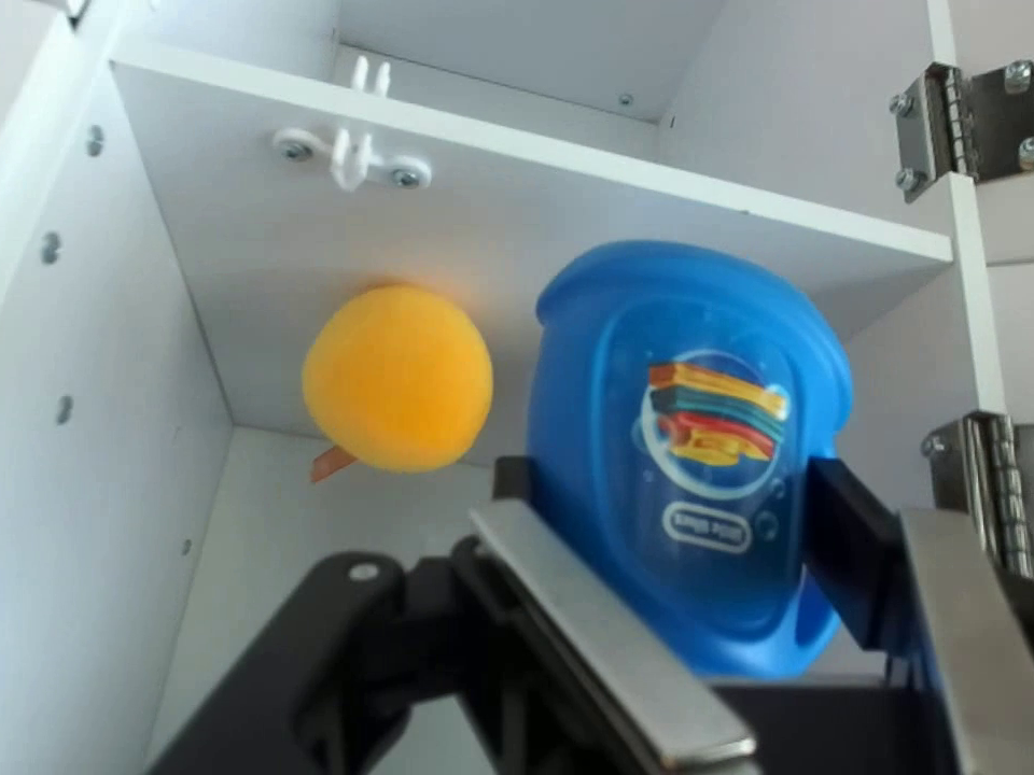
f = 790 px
the blue bottle depth estimate ... 144 millimetres
gripper opening for the round yellow toy ... 64 millimetres
the blue bottle at (694, 430) / the round yellow toy at (400, 376) distance ... 133 millimetres
